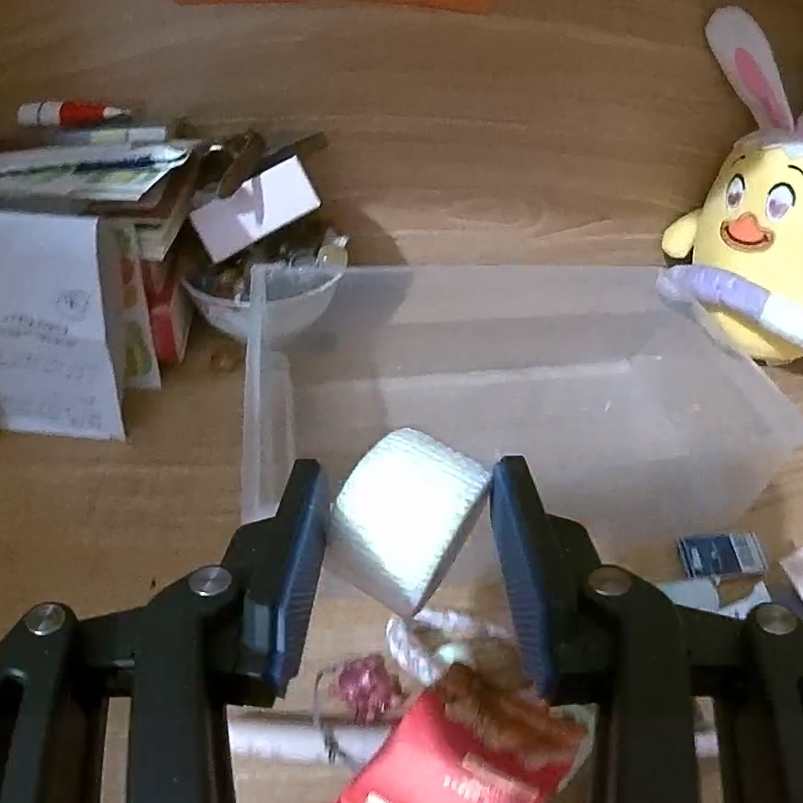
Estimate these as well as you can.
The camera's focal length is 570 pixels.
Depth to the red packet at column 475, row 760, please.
13.5 cm
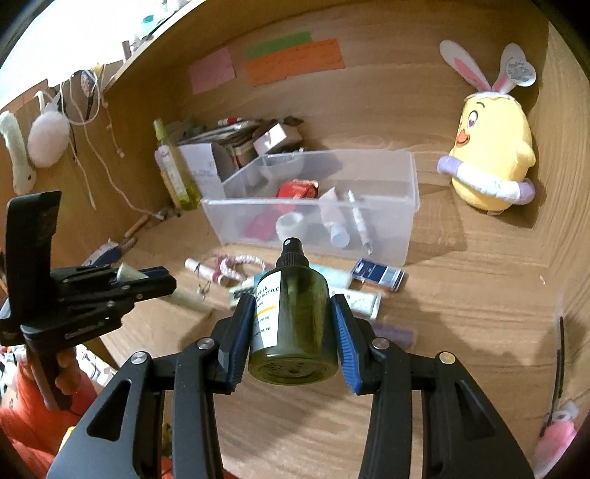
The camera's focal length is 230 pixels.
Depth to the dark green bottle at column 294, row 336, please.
8.6 cm
